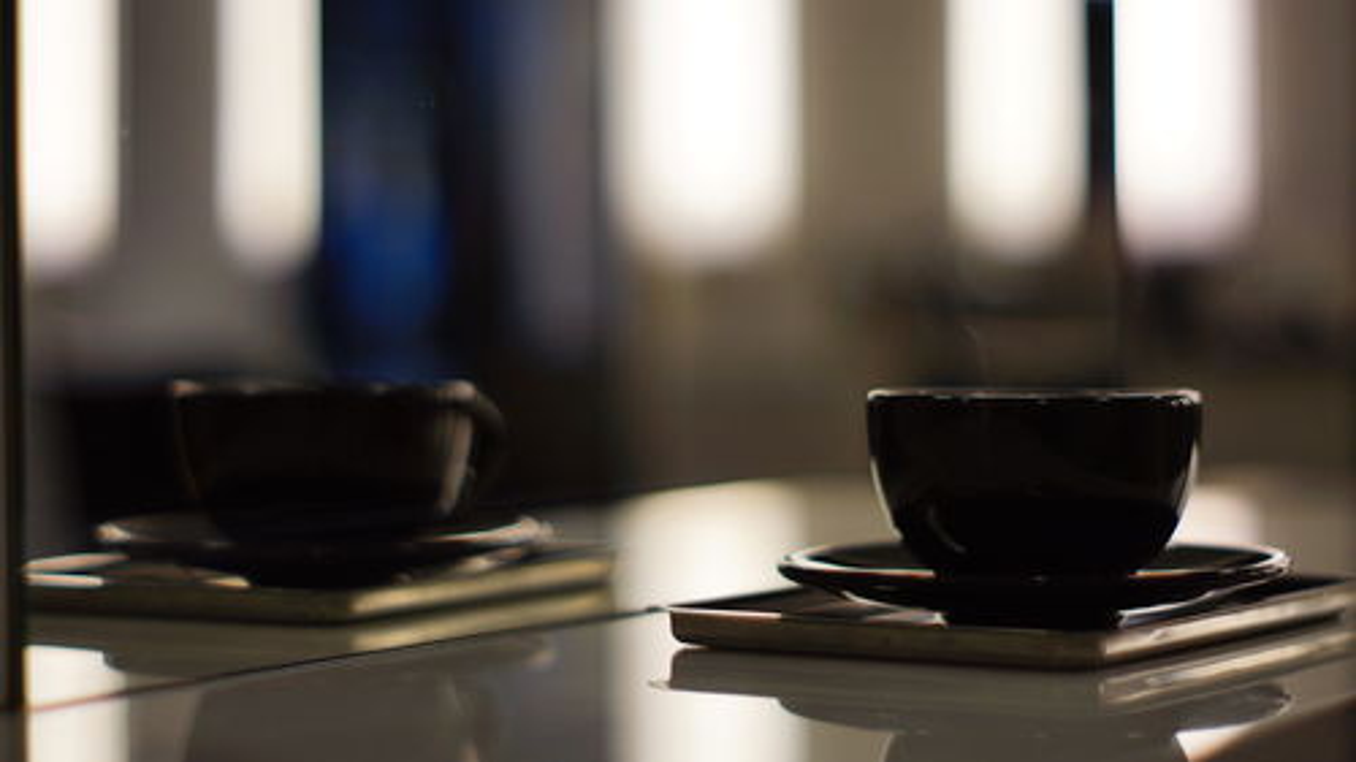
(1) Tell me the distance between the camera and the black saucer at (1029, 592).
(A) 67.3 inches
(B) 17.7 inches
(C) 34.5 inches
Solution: (C) 34.5 inches
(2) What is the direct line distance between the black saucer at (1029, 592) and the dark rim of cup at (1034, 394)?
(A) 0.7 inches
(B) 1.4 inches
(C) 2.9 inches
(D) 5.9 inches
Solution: (C) 2.9 inches
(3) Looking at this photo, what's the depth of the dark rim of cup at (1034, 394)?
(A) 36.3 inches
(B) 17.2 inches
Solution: (A) 36.3 inches
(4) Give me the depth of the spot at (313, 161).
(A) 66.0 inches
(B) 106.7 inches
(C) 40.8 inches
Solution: (C) 40.8 inches
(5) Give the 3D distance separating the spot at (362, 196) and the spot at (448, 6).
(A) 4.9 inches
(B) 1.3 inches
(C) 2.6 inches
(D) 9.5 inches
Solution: (A) 4.9 inches
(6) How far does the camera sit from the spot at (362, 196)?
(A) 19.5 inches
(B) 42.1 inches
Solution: (B) 42.1 inches
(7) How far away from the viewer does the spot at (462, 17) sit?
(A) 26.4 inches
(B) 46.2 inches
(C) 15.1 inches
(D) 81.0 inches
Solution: (B) 46.2 inches
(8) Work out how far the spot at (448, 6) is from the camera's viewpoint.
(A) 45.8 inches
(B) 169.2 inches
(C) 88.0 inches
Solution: (A) 45.8 inches
